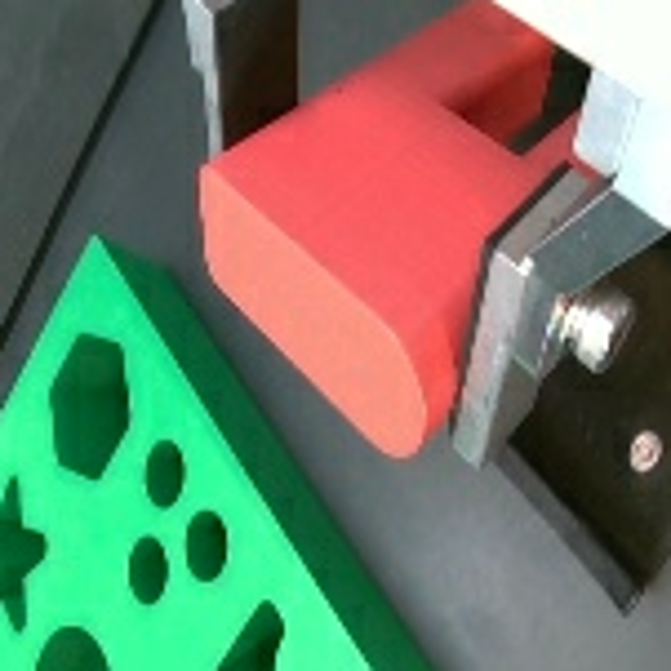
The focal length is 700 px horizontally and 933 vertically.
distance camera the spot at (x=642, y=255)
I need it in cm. About 26.1 cm
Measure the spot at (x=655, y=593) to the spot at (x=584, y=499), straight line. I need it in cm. About 3.5 cm
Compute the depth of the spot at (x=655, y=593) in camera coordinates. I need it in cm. About 24.7 cm
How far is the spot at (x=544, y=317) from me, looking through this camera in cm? About 11.1 cm
